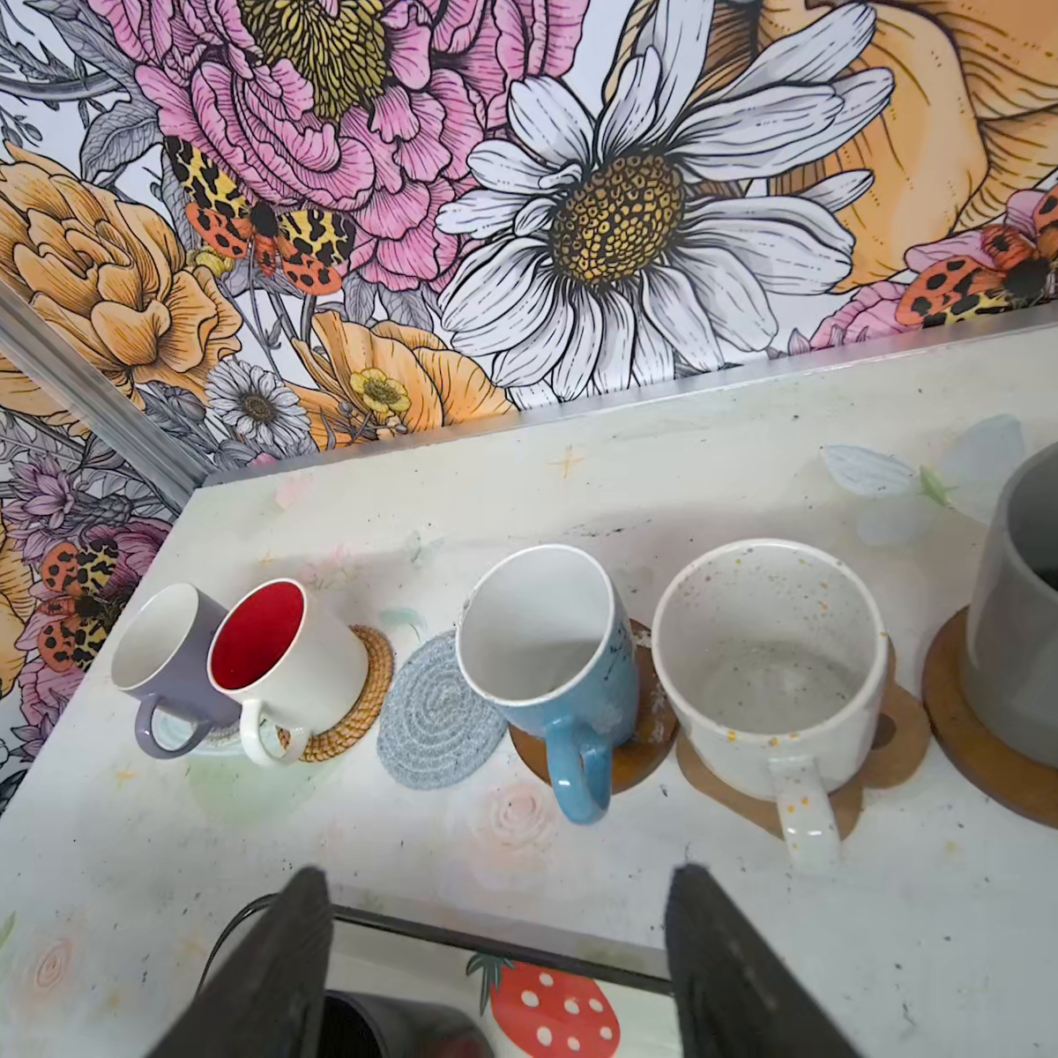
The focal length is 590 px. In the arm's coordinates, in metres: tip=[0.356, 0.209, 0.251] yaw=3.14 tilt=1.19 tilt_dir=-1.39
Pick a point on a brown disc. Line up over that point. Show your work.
Brown disc: pixel (1024, 778)
Going straight down, the gripper lands at: (718, 1009)
Error right in the image ~ 0.149 m
Error up in the image ~ 0.071 m
Image right, in the arm's axes = (cos(yaw), sin(yaw)) = (cos(3.14), sin(3.14)) = (-1.000, 0.002)
Image up, in the arm's axes = (-sin(yaw), cos(yaw)) = (-0.002, -1.000)
Move = error right * image right + error up * image up = 0.149 * (-1.000, 0.002) + 0.071 * (-0.002, -1.000) = (-0.149, -0.071) m
Goal = tip + move = (0.356, 0.209) + (-0.149, -0.071) = (0.207, 0.138) m
Distance to move = sqrt((-0.149)**2 + (-0.071)**2) = 0.165 m
Lined up before the move (within 0.02 m)? 0.165 >= 0.02, so no
